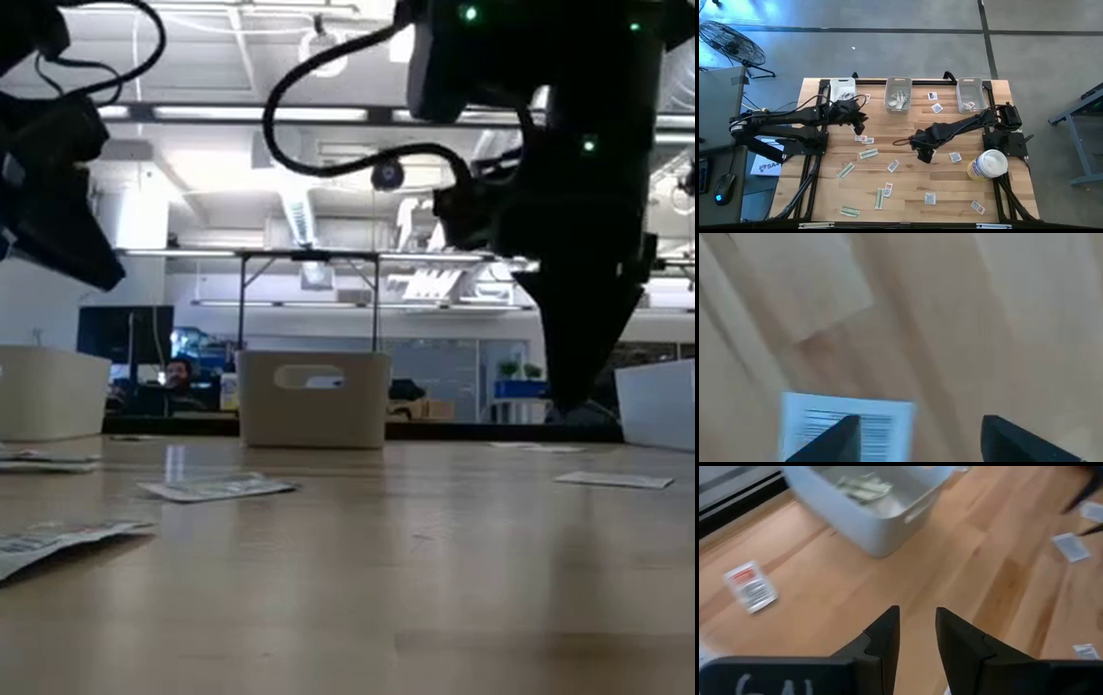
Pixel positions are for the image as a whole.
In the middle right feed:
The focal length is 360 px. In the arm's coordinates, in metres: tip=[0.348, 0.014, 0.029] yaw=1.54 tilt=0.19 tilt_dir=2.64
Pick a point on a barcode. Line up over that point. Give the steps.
Barcode: at (878, 454)
Where the gripper would land: (910, 393)
Offset right in the picture ≈ -0.014 m
Offset up in the picture ≈ -0.025 m
Picture right, in the arm's axes = (cos(yaw), sin(yaw)) = (cos(1.54), sin(1.54)) = (0.031, 1.000)
Picture up, in the arm's axes = (-sin(yaw), cos(yaw)) = (-1.000, 0.031)
Move = offset right * picture right + offset up * picture up = -0.014 * (0.031, 1.000) + (-0.025) * (-1.000, 0.031) = (0.025, -0.015) m
Goal = tip + move = (0.348, 0.014) + (0.025, -0.015) = (0.373, -0.001) m
Length of the move = sqrt(0.025^2 + (-0.015)^2) = 0.029 m
Lined up before moving (within 0.02 m)? 0.029 >= 0.02, so no
